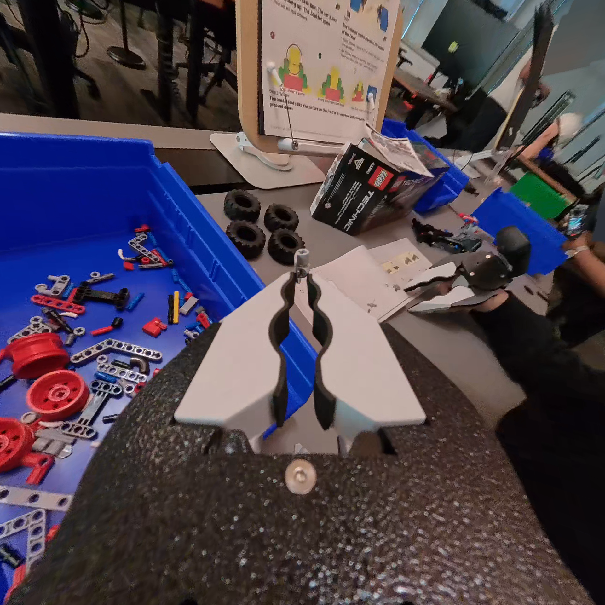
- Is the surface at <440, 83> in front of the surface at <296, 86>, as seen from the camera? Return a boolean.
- false
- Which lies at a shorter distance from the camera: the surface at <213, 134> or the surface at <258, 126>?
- Comparing the surface at <213, 134> and the surface at <258, 126>, the smaller distance from the camera belongs to the surface at <258, 126>.
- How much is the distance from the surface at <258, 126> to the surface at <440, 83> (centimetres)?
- A straight line from the surface at <258, 126> to the surface at <440, 83> would be 581.4 centimeters long.
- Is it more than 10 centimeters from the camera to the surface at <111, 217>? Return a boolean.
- true
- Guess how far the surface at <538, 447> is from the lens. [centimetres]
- In this image, the depth of the surface at <538, 447> is roughly 31.5 centimeters.
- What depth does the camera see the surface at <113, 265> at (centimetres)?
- The surface at <113, 265> has a depth from the camera of 27.3 centimeters.
